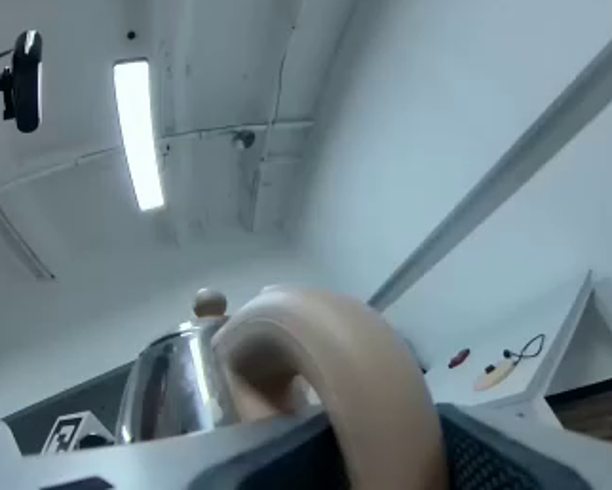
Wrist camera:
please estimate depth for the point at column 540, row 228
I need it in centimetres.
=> 114.7
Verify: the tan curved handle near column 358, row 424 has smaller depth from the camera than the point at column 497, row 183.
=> yes
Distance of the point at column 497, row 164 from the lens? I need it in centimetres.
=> 117.9
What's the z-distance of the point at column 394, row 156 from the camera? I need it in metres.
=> 1.798
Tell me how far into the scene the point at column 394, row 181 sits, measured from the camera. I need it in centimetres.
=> 186.1
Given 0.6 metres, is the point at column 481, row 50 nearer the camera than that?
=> no
